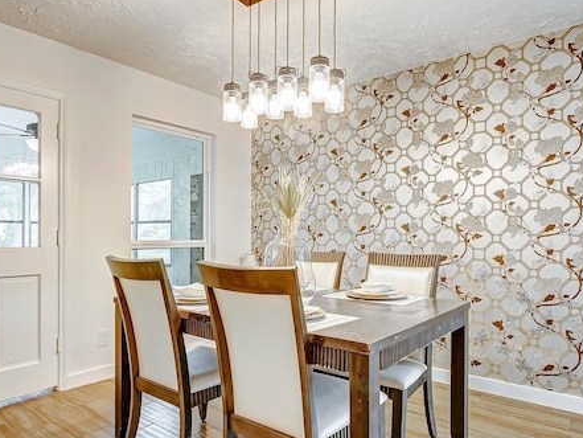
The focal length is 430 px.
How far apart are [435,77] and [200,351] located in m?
2.46

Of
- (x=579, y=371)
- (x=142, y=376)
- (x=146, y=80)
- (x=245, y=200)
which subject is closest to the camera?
(x=142, y=376)

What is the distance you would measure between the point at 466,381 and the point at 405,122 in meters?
2.00

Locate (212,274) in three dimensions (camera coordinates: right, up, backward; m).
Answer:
(-0.27, -0.19, -1.45)

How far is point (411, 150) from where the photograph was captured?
127 inches

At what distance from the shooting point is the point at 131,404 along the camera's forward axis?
1.99 metres

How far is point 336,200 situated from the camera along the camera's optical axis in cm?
365

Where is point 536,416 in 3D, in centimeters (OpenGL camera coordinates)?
(143, -116, -243)

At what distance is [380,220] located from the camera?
3.38 m

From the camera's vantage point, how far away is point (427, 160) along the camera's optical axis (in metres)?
3.15

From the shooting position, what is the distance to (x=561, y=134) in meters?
2.62

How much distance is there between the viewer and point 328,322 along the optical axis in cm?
156

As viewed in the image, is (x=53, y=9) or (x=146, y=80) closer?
(x=53, y=9)

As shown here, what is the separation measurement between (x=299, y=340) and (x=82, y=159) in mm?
2406

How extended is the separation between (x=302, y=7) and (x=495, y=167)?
1.59 metres

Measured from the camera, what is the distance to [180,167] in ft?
12.5

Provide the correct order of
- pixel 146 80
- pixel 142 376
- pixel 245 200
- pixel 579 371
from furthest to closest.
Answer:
pixel 245 200 → pixel 146 80 → pixel 579 371 → pixel 142 376

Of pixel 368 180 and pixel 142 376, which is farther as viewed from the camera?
pixel 368 180

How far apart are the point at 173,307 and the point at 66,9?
6.25 ft

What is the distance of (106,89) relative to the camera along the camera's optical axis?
10.5ft

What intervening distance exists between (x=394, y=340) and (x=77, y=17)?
2549 mm

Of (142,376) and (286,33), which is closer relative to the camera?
(142,376)

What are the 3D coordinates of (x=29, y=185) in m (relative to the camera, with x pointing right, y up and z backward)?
(-1.67, 0.20, -2.81)
